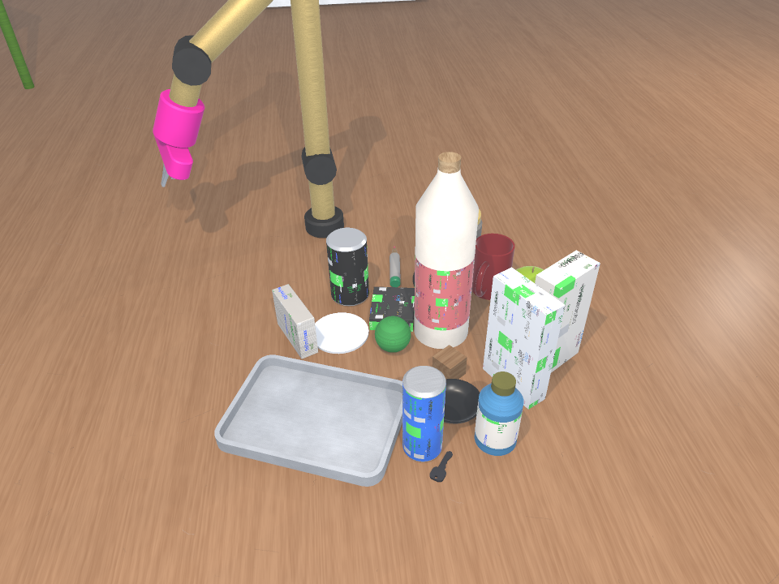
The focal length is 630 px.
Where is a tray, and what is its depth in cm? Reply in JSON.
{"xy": [315, 419], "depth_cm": 88.7}
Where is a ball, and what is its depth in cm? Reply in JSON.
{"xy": [393, 334], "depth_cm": 95.5}
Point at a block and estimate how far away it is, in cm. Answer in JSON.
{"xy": [450, 362], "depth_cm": 92.3}
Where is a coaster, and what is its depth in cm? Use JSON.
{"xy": [341, 332], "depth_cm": 102.3}
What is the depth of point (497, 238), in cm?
108.1
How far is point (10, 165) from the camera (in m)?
1.492
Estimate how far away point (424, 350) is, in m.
0.994
